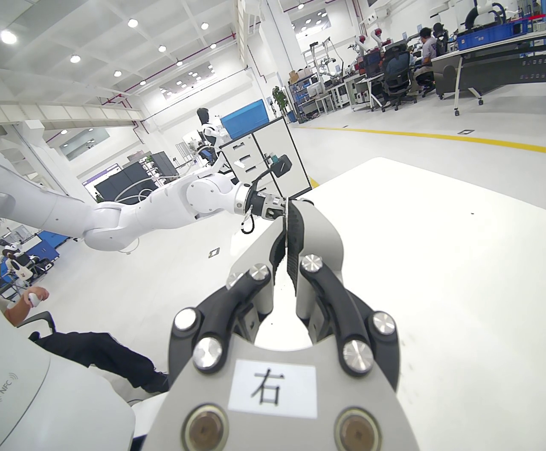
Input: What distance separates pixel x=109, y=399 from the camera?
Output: 1.0 ft.
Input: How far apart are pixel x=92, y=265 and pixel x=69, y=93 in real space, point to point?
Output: 13.4 ft.
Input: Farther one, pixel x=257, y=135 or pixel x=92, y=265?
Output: Pixel x=92, y=265.
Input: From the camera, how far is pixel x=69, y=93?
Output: 13.8 ft.
